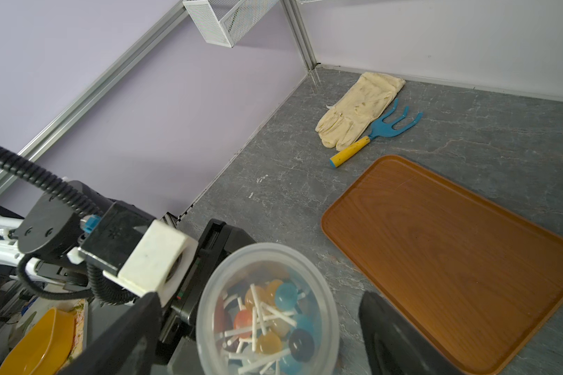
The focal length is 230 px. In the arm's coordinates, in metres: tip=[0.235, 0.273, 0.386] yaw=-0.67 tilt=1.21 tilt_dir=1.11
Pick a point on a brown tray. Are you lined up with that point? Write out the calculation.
Brown tray: at (475, 273)
Going straight down, the gripper lands at: (379, 365)
Gap right in the picture ≈ 0.162 m
Gap up in the picture ≈ 0.098 m
Picture right, in the arm's axes = (cos(yaw), sin(yaw)) = (cos(-0.67), sin(-0.67)) = (0.784, -0.621)
Picture up, in the arm's axes = (-sin(yaw), cos(yaw)) = (0.621, 0.784)
Move = gap right × picture right + gap up × picture up = 0.162 × (0.784, -0.621) + 0.098 × (0.621, 0.784) = (0.188, -0.024) m
New position = tip + move = (0.235, 0.273) + (0.188, -0.024) = (0.423, 0.249) m
Length of the move = √(0.188² + (-0.024)²) = 0.190 m
Lined up (within 0.02 m)? 0.190 ≥ 0.02, so no
